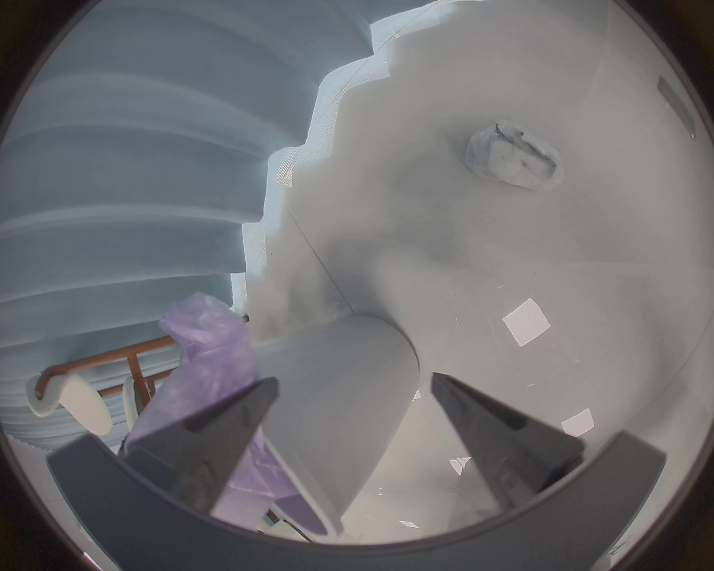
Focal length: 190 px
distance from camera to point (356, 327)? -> 10.5 in
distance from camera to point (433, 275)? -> 9.9 in
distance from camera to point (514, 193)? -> 6.8 in
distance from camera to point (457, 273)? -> 9.1 in
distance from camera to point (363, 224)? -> 11.9 in
